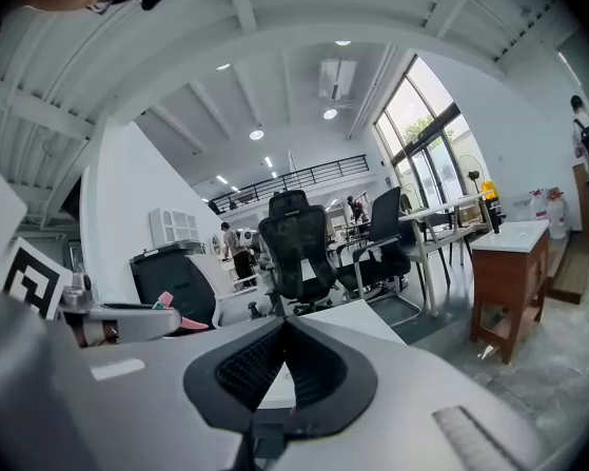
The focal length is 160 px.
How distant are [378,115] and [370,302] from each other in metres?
5.760

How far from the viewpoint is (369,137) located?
4.958 m

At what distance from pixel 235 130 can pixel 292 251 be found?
21.019ft

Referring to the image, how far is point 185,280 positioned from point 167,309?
1122 millimetres

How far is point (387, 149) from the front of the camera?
4593 mm

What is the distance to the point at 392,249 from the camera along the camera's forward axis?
103.6 cm

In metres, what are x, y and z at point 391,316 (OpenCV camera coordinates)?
(0.775, 0.636, 1.077)

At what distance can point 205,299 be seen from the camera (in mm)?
1059

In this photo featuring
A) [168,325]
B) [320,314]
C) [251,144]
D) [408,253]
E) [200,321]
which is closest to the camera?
[168,325]

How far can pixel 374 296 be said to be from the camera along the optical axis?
1450mm

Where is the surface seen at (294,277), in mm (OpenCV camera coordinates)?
(2, 329, 1212)

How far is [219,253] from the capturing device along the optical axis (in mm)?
3978

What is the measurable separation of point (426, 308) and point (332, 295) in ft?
3.315

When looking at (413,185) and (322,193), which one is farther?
(322,193)

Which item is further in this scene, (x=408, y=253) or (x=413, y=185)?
(x=413, y=185)

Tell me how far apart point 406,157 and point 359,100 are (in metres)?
2.358

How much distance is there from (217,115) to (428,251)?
21.881 ft

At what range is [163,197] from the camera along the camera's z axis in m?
2.432

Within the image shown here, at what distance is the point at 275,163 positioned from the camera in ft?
20.001

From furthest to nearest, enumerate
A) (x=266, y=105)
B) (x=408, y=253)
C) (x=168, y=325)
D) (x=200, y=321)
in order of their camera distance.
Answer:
(x=266, y=105) → (x=408, y=253) → (x=200, y=321) → (x=168, y=325)

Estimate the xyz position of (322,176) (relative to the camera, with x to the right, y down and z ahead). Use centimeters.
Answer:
(112.5, -231.2, 600.8)

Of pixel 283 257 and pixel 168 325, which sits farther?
pixel 283 257

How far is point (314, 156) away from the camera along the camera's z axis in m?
5.974
